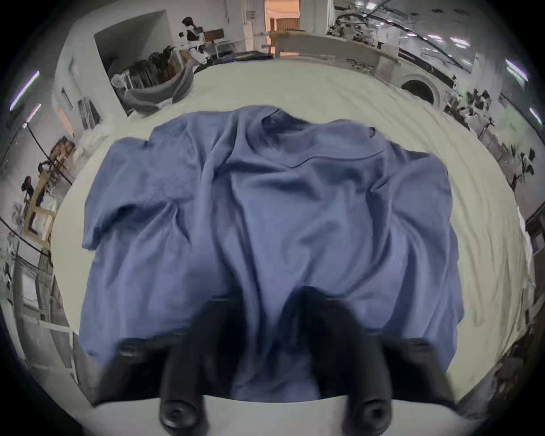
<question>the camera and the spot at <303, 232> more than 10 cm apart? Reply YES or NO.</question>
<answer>YES</answer>
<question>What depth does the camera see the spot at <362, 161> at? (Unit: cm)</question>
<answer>19.1</answer>
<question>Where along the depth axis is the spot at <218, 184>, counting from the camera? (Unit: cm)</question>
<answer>17.5</answer>
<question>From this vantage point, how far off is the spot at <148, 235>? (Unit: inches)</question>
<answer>5.9</answer>
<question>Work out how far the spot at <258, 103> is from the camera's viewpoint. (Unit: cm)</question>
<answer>23.3</answer>
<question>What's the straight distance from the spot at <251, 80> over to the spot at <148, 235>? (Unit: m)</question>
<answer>0.403</answer>
